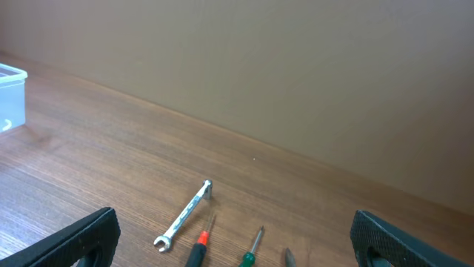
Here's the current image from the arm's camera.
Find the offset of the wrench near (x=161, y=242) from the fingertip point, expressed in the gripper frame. 92 mm to the left; 176 mm down; 142 mm forward.
